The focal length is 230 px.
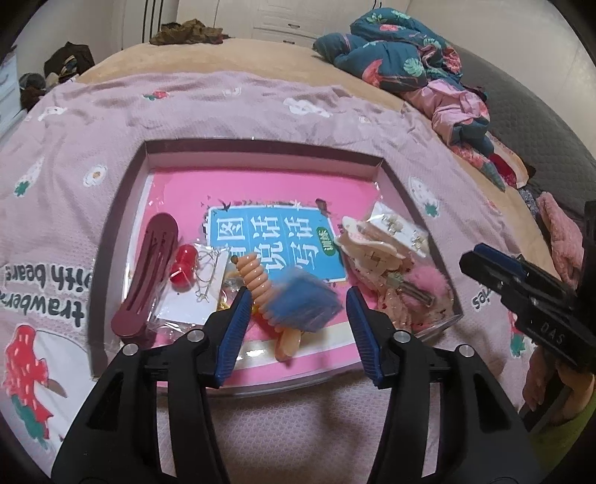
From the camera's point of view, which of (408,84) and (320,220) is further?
(408,84)

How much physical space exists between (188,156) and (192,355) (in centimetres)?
21.9

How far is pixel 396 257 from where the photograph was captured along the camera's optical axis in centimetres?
19.0

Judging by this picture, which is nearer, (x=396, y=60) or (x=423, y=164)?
(x=423, y=164)

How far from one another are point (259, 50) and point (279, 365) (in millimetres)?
1172

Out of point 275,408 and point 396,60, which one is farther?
point 396,60

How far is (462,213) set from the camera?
32.2 centimetres

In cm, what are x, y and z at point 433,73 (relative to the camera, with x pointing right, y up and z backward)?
(60.8, 73.6, -69.3)

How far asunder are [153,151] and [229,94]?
8.72 inches

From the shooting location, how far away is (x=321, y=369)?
0.151m

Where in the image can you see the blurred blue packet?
[304,305]

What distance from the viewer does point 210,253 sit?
16.1cm

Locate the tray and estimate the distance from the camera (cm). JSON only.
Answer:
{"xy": [123, 209], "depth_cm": 15.8}

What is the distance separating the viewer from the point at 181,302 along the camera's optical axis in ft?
0.421

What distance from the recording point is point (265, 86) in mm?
404

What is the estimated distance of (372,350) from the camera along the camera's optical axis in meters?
0.072

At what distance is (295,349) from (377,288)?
0.094 meters

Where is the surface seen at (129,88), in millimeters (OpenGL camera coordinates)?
(-347, 307, -301)

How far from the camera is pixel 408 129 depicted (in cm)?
50.6
